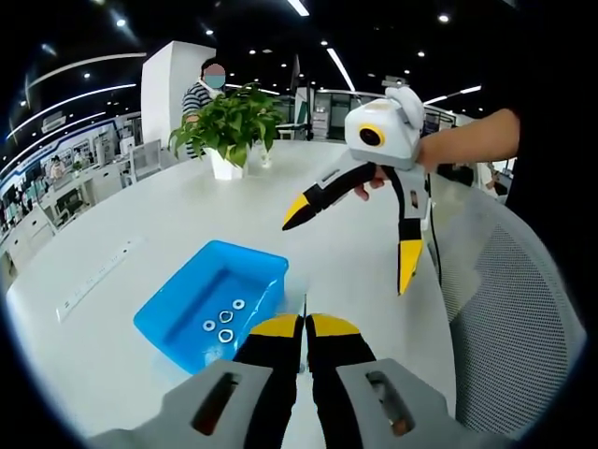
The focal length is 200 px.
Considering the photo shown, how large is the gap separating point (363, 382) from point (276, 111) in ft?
2.31

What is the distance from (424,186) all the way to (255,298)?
24.2 centimetres

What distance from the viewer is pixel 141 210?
453 mm

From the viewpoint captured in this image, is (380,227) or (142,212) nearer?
(380,227)

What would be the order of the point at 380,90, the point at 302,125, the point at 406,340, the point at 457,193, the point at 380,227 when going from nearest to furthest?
the point at 406,340, the point at 380,227, the point at 302,125, the point at 457,193, the point at 380,90

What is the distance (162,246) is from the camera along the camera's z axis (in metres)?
0.32

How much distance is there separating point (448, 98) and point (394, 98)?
6450mm

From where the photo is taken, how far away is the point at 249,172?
0.75 m

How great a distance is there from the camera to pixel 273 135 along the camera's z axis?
61.5 cm

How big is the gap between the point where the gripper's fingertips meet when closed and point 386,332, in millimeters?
145

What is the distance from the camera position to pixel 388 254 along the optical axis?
327 mm

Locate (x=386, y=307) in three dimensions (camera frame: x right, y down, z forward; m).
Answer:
(0.111, 0.110, 0.230)

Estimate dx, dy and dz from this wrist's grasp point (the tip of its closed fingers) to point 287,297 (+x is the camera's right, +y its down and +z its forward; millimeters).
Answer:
(-24, 38, 132)

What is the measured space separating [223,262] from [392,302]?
0.25 m

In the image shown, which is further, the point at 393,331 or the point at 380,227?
the point at 380,227

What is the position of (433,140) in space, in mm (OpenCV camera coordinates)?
(169, -109, 198)

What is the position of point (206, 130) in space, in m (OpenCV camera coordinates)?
(-0.303, -0.296, 0.516)

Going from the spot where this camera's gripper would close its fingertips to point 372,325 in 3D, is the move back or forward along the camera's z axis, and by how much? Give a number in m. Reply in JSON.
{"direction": "forward", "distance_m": 0.091}

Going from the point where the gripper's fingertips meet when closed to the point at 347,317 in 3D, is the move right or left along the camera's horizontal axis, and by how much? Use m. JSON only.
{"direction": "right", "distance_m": 0.051}

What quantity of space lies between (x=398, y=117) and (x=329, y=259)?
23.3cm

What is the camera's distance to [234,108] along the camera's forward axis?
20.11 inches

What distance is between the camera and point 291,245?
34.8 cm

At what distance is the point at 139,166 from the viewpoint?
170.4cm

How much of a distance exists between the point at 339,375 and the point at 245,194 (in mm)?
547

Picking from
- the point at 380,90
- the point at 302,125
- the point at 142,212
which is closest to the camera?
the point at 142,212

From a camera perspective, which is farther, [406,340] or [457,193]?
[457,193]

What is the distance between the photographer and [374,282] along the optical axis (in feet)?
0.89
